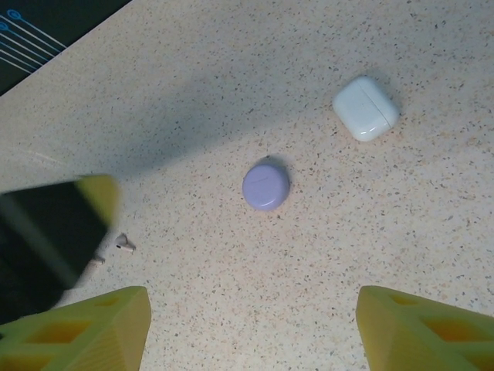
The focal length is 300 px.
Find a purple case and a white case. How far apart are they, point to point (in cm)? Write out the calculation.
Purple case: pixel (266, 185), depth ≈ 30.5 cm
White case: pixel (366, 107), depth ≈ 27.2 cm
Difference in the image plane ≈ 11.3 cm
Depth difference = 30.5 - 27.2 = 3.3 cm
Distance = sqrt(difference in the image plane^2 + depth difference^2) = sqrt(11.3^2 + 3.3^2) = 11.8 cm
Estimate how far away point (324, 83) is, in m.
0.318
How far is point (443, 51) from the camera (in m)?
0.271
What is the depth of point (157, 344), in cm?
35.2
